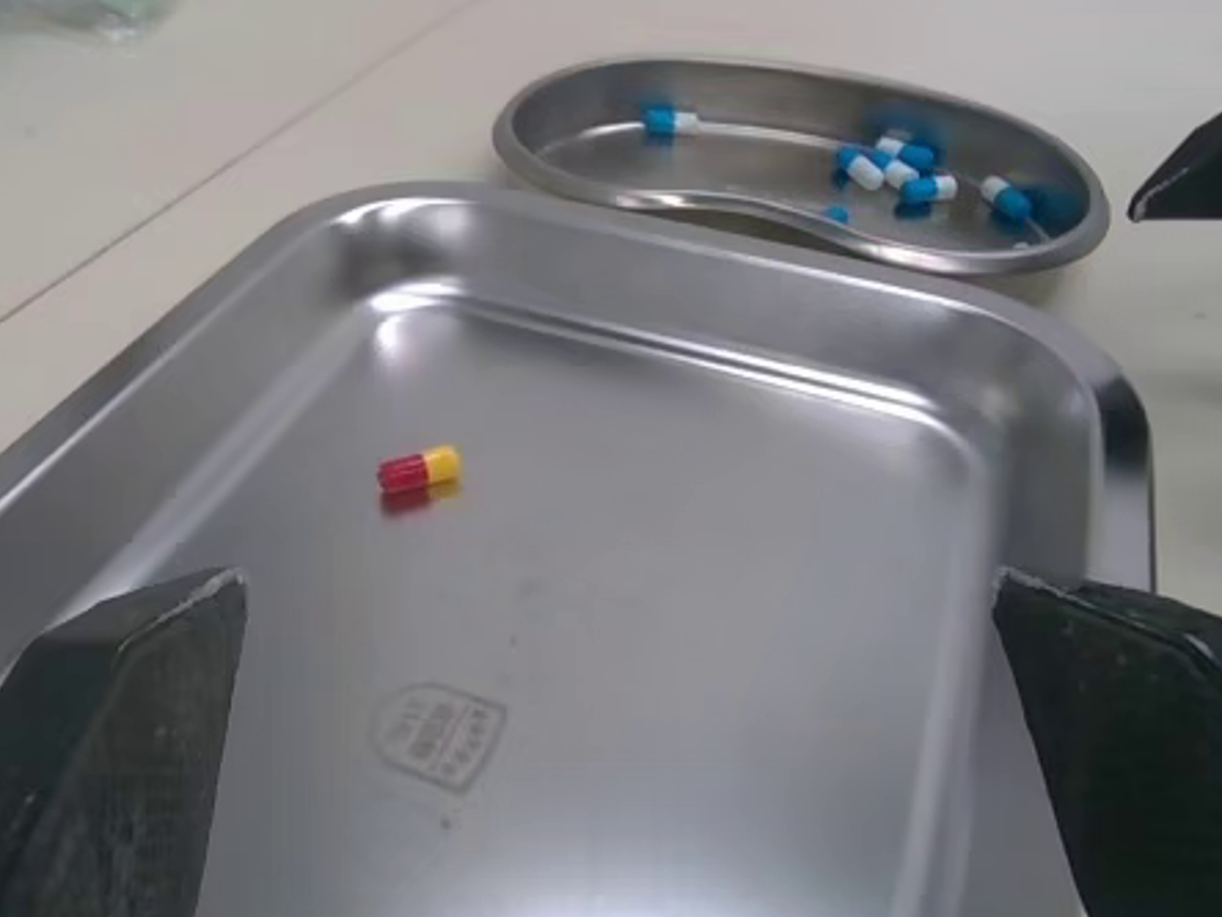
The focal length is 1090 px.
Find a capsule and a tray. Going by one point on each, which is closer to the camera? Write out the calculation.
Capsule: pixel (414, 472), depth ≈ 24.2 cm
Tray: pixel (758, 155), depth ≈ 36.7 cm
Comparison: 24.2 < 36.7
Answer: capsule
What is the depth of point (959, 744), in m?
0.195
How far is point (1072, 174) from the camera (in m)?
0.313
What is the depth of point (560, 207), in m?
0.287
